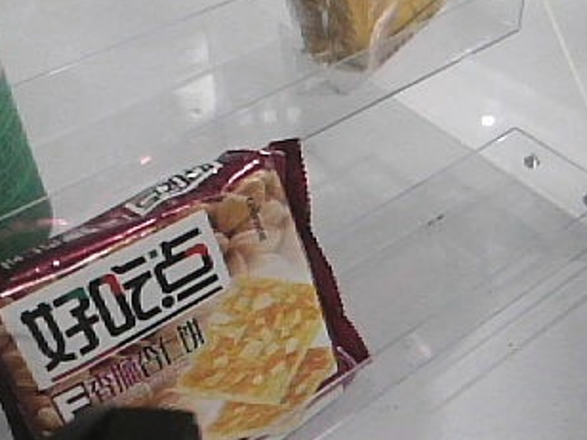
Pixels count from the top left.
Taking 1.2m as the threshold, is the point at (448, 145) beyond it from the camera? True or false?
false
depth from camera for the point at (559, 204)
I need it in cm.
approximately 52.3cm
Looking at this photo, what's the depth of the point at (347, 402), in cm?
approximately 43.4cm
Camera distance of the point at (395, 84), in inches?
approximately 17.6in
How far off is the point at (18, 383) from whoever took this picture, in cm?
approximately 33.7cm
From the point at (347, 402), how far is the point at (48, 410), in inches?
approximately 5.7in
